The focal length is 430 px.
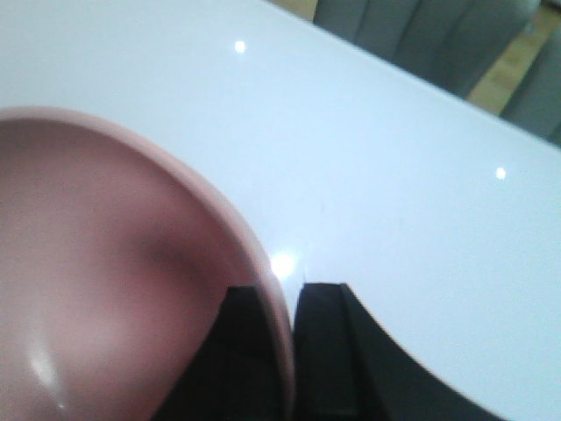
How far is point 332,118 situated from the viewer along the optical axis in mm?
570

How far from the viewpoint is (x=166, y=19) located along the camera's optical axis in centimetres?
65.9

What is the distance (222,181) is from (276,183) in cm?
6.1

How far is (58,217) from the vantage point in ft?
0.473

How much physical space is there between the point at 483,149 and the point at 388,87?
0.521 ft

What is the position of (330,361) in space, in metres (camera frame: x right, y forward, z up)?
(0.009, 0.083, -0.031)

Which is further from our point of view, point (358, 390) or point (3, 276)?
point (3, 276)

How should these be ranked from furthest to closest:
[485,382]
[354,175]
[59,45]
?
[59,45], [354,175], [485,382]

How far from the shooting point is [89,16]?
0.637 m

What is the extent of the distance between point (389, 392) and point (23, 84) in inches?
23.54

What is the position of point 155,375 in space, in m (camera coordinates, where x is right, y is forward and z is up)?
(-0.046, 0.156, -0.063)

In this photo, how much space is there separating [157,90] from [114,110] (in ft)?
0.203

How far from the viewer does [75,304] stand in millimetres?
157

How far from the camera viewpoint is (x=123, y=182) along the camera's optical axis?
0.460ft

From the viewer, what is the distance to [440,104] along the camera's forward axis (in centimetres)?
61.8

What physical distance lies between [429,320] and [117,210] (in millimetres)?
347

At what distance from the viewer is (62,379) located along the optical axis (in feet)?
0.500

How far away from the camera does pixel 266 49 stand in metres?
0.646

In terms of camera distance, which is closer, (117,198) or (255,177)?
(117,198)

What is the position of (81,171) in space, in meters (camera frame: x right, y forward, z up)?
(-0.064, 0.136, 0.009)

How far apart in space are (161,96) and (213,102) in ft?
0.214

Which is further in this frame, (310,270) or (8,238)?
(310,270)

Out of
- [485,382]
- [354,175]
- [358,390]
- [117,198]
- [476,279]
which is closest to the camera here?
[358,390]
